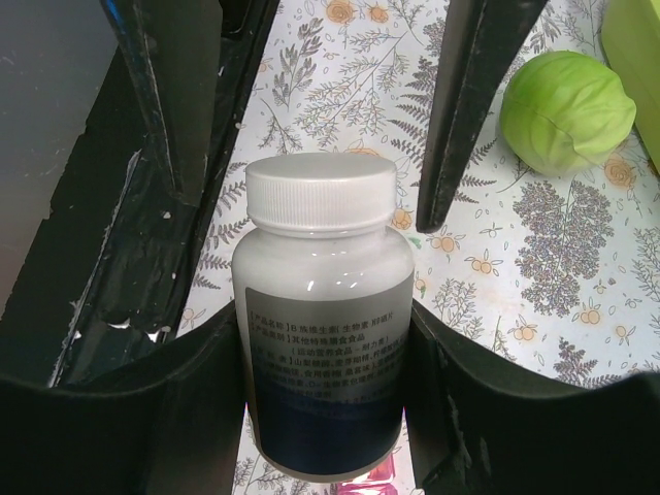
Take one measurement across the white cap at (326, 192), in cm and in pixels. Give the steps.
Real size ~ 3.5 cm
Edges: (248, 192), (395, 192)
Size in pixels = 395 - 248 = 147 px
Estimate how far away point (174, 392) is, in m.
0.071
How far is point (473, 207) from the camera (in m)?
0.350
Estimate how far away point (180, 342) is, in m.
0.098
